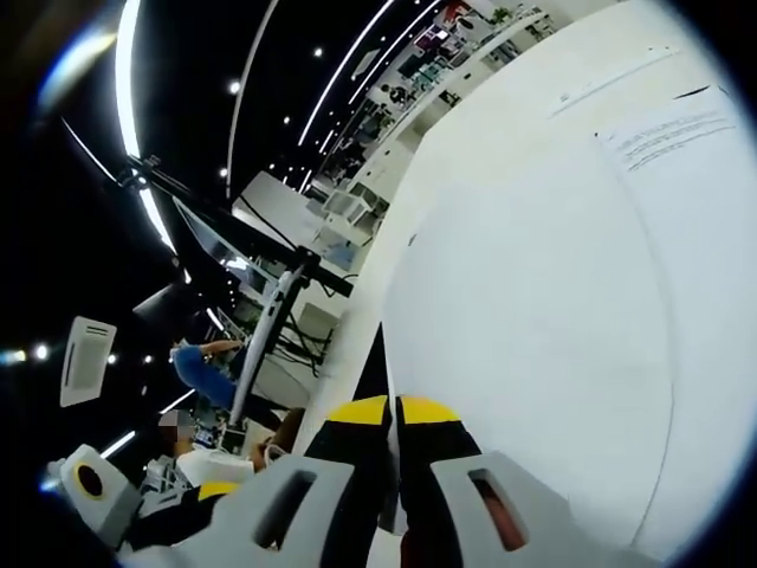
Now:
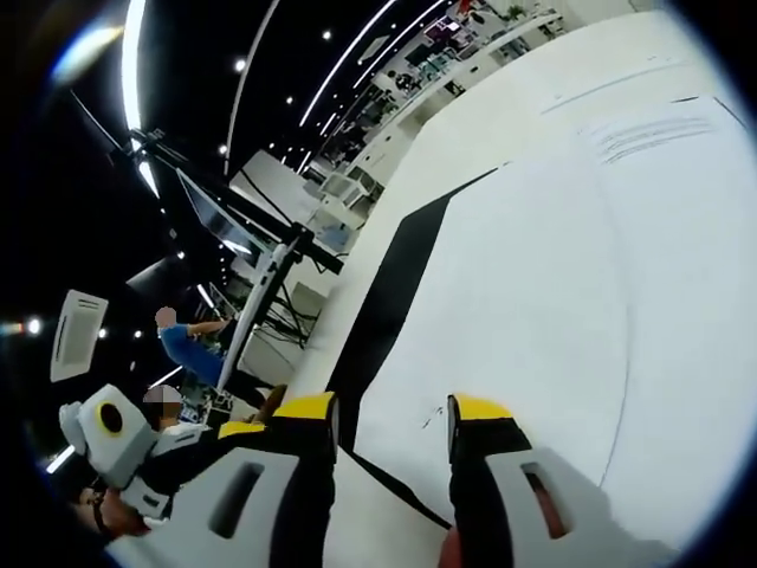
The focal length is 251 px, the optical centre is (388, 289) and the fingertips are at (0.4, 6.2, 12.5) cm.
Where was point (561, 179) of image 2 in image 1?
[579, 186]
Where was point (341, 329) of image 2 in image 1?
[356, 357]
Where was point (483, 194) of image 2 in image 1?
[491, 203]
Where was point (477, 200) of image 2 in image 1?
[486, 210]
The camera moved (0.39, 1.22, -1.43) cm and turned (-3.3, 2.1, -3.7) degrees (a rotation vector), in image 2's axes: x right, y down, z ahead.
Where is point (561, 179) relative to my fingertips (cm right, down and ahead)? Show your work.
Same point in image 1: (579, 186)
Lens distortion: too large to triangulate
Depth ≈ 14.8 cm
Right of the camera ≈ 13.6 cm
Down from the camera ≈ -8.7 cm
From the fingertips = (right, down, depth) − fingertips = (13.6, -8.7, 14.8) − (0.4, 6.2, 12.5) = (13.2, -14.9, 2.3) cm
Would the fingertips close on that exact spot? no
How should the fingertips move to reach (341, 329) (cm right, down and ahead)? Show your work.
Same point in image 1: (356, 357)
Lens distortion: small
Without the rotation = (356, 357) rotated by (3.3, -2.1, 3.7) degrees = (343, 340)
Shift in y = 340 − 329 = 11 px
Pixels from centre = 340 − 289 = 51 px
Depth = (focal length × move down − pixels from centre × move ahead) / shift = (251 × 1.22 − 51 × (-1.43)) / 11 = (306.22 − (-72.93)) / 11 = 379.15 / 11 = 34.5 cm
Right of the camera ≈ -6.6 cm
Down from the camera ≈ 5.6 cm
From the fingertips = (right, down, depth) − fingertips = (-6.6, 5.6, 34.5) − (0.4, 6.2, 12.5) = (-7.0, -0.6, 22.0) cm
Would the fingertips close on that exact spot? no
